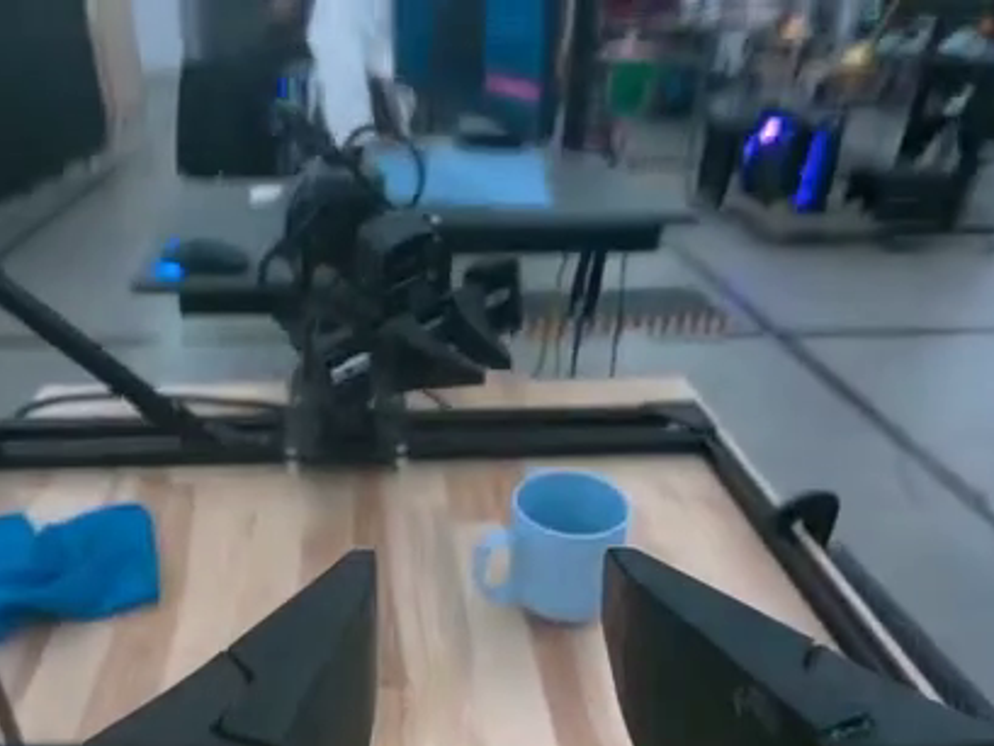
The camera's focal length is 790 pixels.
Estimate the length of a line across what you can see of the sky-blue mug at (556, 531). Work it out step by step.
True size: about 11.6 cm
Edges: (525, 612), (580, 472)
Apparent size = sqrt((580 - 525)^2 + (612 - 472)^2) = 150 px
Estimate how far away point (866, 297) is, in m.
3.965
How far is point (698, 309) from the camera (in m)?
3.771
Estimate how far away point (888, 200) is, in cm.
448.3
